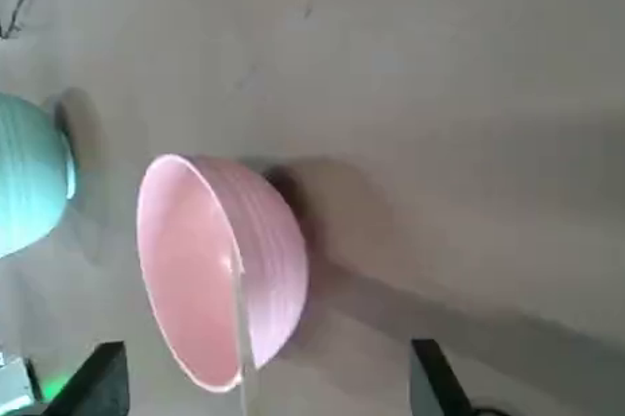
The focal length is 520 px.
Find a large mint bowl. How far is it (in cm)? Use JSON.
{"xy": [19, 164], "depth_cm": 53.6}
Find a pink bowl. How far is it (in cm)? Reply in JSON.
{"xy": [243, 238], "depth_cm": 21.7}
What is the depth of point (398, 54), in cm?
20.8
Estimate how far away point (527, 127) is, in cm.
16.9
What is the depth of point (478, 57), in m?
0.18
